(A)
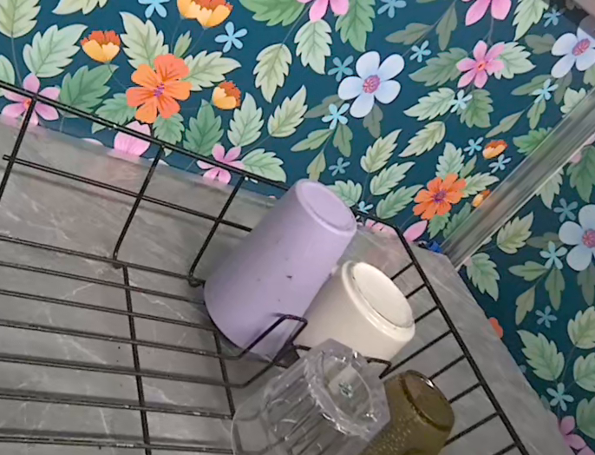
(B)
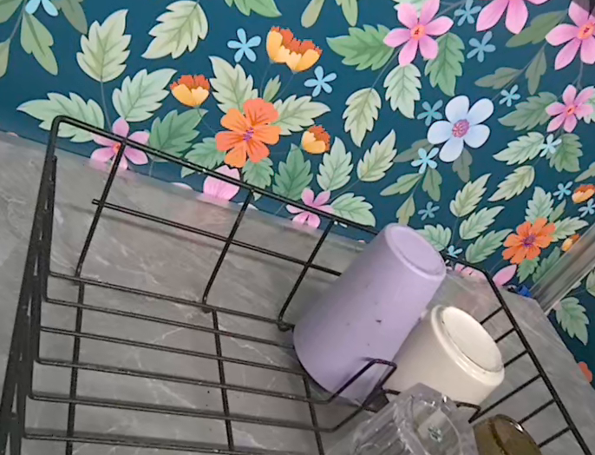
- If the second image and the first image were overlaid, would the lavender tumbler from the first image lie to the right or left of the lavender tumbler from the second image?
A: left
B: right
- A
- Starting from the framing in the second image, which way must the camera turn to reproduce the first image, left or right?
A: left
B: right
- B
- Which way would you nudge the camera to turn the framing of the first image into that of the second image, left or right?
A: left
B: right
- A
